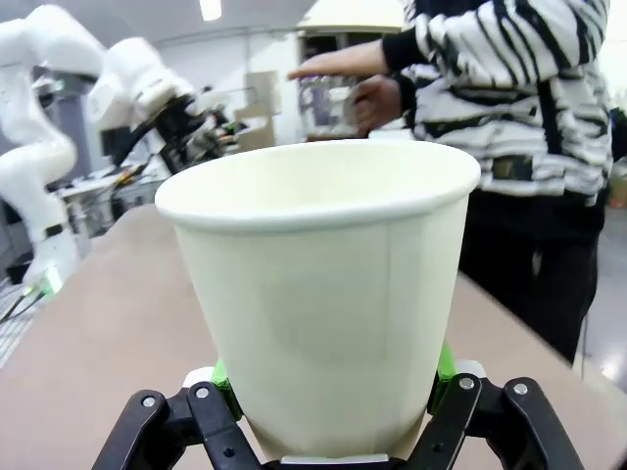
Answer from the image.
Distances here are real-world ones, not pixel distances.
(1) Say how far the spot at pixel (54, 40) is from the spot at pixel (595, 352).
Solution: 7.2 ft.
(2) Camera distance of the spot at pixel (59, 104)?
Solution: 15.7 ft.
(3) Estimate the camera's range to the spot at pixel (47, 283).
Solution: 2.3 ft.
